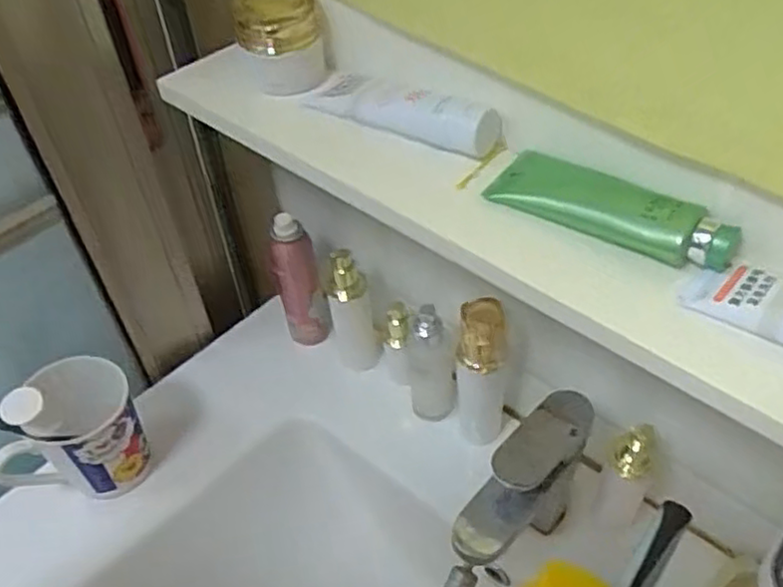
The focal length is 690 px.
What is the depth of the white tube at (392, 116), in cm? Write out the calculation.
Edge pixels: (320, 87), (500, 144)
Actual size ≈ 13.4 cm
Size in pixels = √((500 - 320)² + (144 - 87)²) = 189 px
Distance = focal length · actual size / size in pixels = 690 · 13.4 / 189 = 48.9 cm
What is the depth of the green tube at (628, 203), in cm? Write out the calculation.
Edge pixels: (501, 172), (738, 253)
Actual size ≈ 15.6 cm
Size in pixels = √((738 - 501)² + (253 - 172)²) = 250 px
Distance = focal length · actual size / size in pixels = 690 · 15.6 / 250 = 43.1 cm
